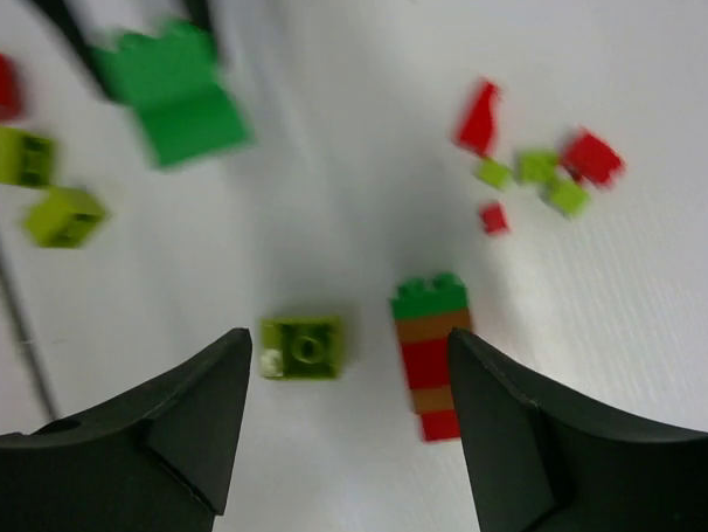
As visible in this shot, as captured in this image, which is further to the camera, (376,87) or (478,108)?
(376,87)

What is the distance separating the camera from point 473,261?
0.240 metres

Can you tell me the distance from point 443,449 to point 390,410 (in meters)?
0.034

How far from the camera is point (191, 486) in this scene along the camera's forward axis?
94 mm

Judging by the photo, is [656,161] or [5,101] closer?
[656,161]

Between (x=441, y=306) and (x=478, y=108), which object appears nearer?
(x=441, y=306)

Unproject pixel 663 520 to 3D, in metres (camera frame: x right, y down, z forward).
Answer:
(0.036, 0.030, 0.052)

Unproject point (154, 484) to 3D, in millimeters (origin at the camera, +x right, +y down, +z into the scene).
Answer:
(-34, 38, 78)

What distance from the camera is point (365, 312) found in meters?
0.250

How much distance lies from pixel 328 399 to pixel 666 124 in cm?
22.2

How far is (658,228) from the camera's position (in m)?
0.224

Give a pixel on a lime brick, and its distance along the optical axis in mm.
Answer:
(303, 346), 238 mm

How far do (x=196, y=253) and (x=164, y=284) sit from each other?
0.028 m

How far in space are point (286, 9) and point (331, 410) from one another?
0.224 meters

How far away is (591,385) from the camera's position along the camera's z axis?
9.05 inches

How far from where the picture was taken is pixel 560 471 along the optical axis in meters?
0.070

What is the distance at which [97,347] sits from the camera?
0.281m

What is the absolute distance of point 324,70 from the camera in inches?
9.95
